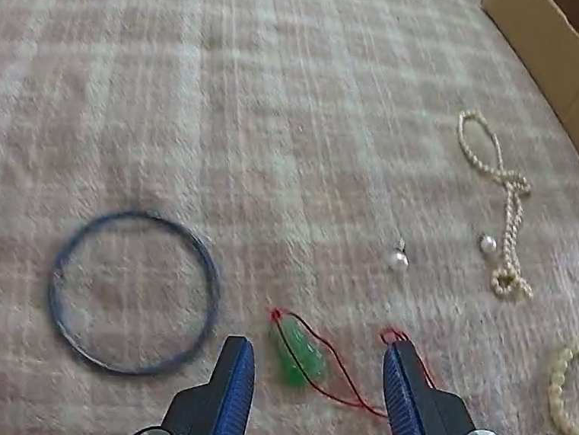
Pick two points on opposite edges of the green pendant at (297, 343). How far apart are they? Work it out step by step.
Physical size ~ 2.9 cm
Endpoints: (291, 314), (306, 383)
Apparent size = sqrt((306 - 291)**2 + (383 - 314)**2) = 71 px
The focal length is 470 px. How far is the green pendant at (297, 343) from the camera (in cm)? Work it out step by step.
Distance = focal length * physical size / apparent size = 470 * 2.9 / 71 = 19.2 cm
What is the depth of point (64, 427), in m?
0.145
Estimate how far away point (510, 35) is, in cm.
35.9
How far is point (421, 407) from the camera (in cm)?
9.0
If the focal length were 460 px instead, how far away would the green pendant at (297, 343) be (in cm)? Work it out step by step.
Distance = focal length * physical size / apparent size = 460 * 2.9 / 71 = 18.8 cm
